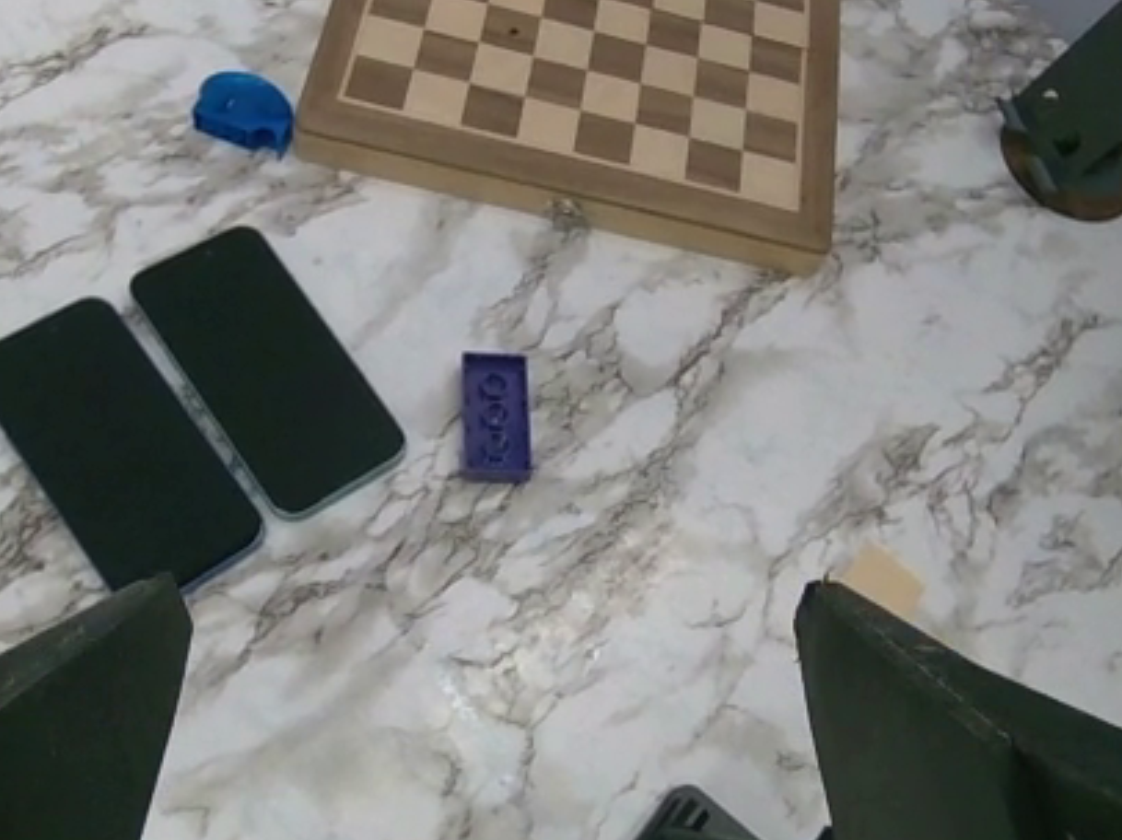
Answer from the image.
Query: Tell me the width of the phone at (145, 490) in the real world.
A) 147 mm
B) 70 mm
C) 660 mm
D) 312 mm
Result: B)
Query: What's the camera depth reading for the purple brick at (493, 379)?
A) 137 mm
B) 70 mm
C) 268 mm
D) 526 mm
Result: D)
Query: Q: distance between the purple brick at (493, 379) and the phone at (145, 490)?
A) 90 mm
B) 314 mm
C) 48 mm
D) 168 mm
Result: D)
